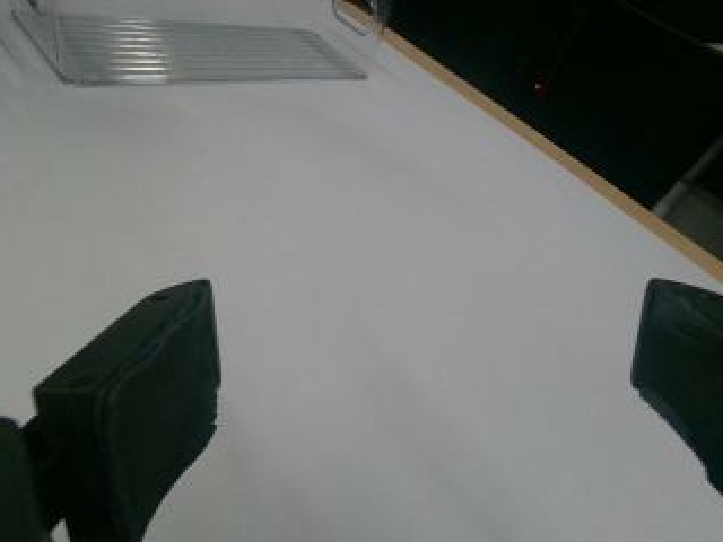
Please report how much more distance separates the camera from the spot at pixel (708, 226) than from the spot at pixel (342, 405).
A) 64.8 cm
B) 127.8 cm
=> B
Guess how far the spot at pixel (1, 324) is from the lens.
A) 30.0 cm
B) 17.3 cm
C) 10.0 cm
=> B
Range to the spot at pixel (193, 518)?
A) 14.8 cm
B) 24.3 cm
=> A
